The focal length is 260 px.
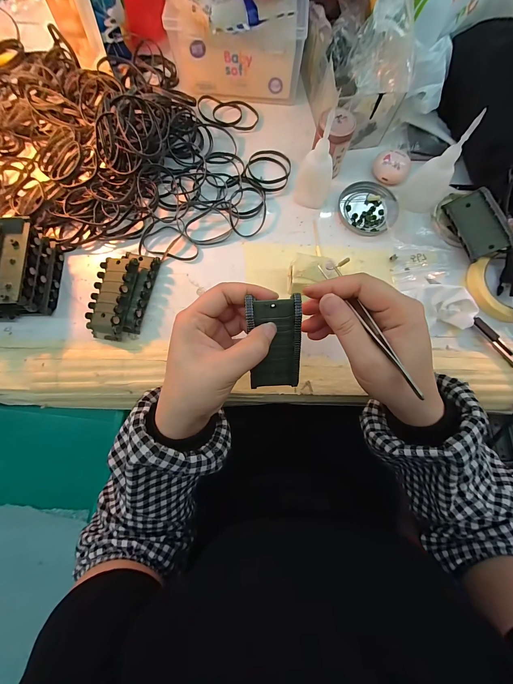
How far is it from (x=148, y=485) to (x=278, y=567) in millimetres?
291

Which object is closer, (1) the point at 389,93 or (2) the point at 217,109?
(1) the point at 389,93

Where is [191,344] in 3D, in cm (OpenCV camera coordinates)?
(-4.8, 0.2, 19.5)

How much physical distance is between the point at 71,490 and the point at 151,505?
381mm

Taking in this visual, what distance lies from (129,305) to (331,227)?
0.279 m

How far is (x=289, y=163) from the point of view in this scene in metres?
0.367

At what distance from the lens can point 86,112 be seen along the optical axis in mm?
364

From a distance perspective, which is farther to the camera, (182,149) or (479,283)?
(182,149)

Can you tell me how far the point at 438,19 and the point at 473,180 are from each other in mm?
198

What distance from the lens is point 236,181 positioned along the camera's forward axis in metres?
0.353

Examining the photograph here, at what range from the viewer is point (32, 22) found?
42.9cm

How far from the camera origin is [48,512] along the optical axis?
0.469 m

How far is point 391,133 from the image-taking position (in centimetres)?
37.8

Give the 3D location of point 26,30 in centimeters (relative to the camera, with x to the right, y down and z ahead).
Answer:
(-37.4, -50.7, 42.3)

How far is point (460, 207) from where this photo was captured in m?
0.340

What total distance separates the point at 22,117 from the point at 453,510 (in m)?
0.687

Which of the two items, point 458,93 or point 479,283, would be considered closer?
point 479,283

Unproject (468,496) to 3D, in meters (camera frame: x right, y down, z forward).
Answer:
(0.181, 0.132, 0.222)

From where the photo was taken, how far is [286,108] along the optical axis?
1.293ft

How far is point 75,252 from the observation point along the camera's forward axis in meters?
0.340

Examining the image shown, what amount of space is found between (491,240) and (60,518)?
2.596 feet
